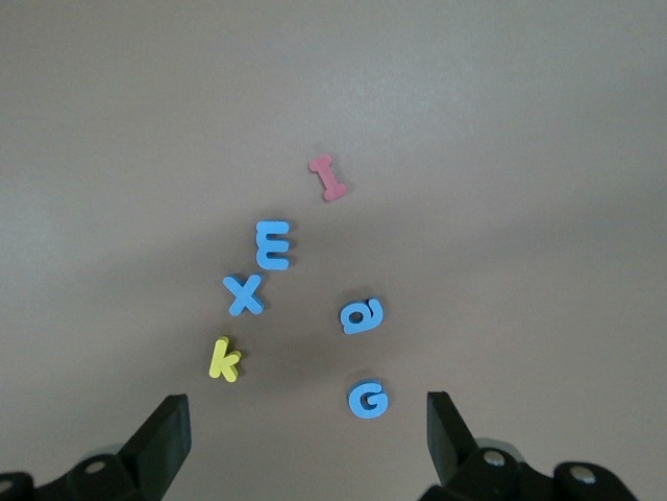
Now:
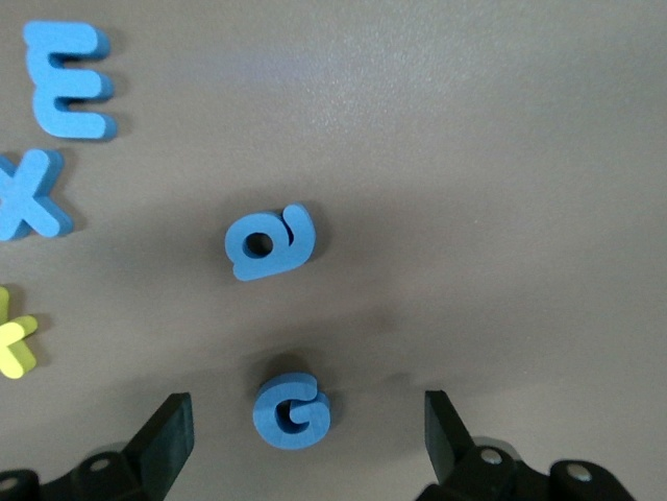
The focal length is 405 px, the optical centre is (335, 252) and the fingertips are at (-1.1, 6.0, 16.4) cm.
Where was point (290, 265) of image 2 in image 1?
[371, 326]
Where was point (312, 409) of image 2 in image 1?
[379, 397]
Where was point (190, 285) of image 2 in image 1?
[320, 336]
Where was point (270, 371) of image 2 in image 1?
[357, 378]
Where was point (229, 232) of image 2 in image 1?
[342, 312]
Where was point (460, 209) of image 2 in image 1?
[451, 298]
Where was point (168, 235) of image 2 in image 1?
[310, 311]
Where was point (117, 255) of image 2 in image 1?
[284, 322]
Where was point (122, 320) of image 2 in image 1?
[283, 353]
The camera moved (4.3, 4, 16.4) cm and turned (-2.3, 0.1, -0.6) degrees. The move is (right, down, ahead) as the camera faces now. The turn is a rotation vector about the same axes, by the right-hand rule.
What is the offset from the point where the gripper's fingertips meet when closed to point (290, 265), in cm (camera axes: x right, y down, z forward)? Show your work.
In image 1: (371, 326)
Lens distortion: small
With the camera's turn undone = (371, 326) rotated by (2.3, -0.1, 0.6) degrees = (369, 310)
Shift in x = 369 − 290 = 79 px
Pixels from centre = 369 − 335 = 34 px
Depth = (focal length × move right − pixels from centre × move ahead) / shift = (405 × 4.3 − 34 × 16.4) / 79 = (1741.5 − 557.6) / 79 = 1183.9 / 79 = 15.0 cm
Right of the camera = (x − centre x) × depth / focal length = (290 − 335) × 15.0 / 405 = -1.7 cm
Down from the camera = (y − centre y) × depth / focal length = (265 − 252) × 15.0 / 405 = 0.5 cm
From the fingertips = (right, down, depth) − fingertips = (-1.7, 0.5, 15.0) − (-1.1, 6.0, 16.4) = (-0.6, -5.5, -1.4) cm
Would the fingertips close on that exact spot? no
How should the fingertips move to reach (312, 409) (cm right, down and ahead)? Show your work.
In image 1: (379, 397)
Lens distortion: small
With the camera's turn undone = (379, 397) rotated by (2.3, -0.1, 0.6) degrees = (376, 379)
Shift in x = 376 − 312 = 64 px
Pixels from centre = 376 − 335 = 41 px
Depth = (focal length × move right − pixels from centre × move ahead) / shift = (405 × 4.3 − 41 × 16.4) / 64 = (1741.5 − 672.4) / 64 = 1069.1 / 64 = 16.7 cm
Right of the camera = (x − centre x) × depth / focal length = (312 − 335) × 16.7 / 405 = -0.9 cm
Down from the camera = (y − centre y) × depth / focal length = (409 − 252) × 16.7 / 405 = 6.5 cm
From the fingertips = (right, down, depth) − fingertips = (-0.9, 6.5, 16.7) − (-1.1, 6.0, 16.4) = (0.2, 0.5, 0.3) cm
Would the fingertips close on that exact spot? yes
